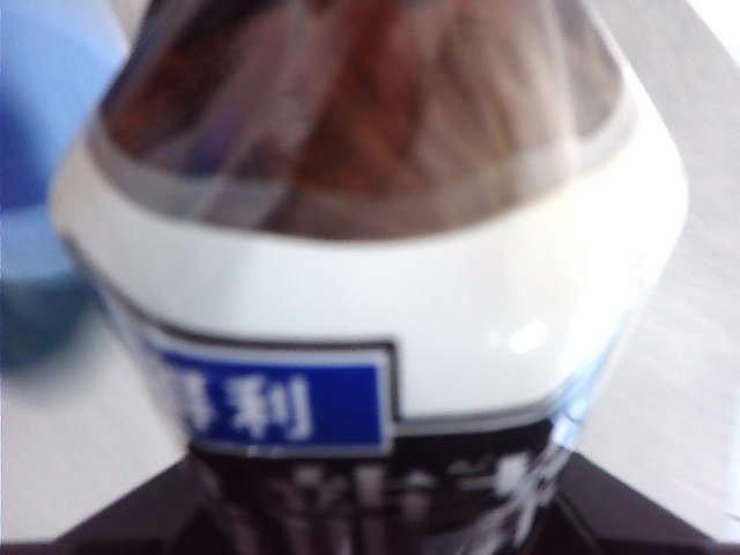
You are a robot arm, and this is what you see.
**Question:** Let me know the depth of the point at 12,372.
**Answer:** 24.1 centimetres.

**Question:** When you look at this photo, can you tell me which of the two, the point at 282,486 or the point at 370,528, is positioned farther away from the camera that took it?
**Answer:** The point at 282,486.

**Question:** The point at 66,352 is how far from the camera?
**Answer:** 25.2 centimetres.

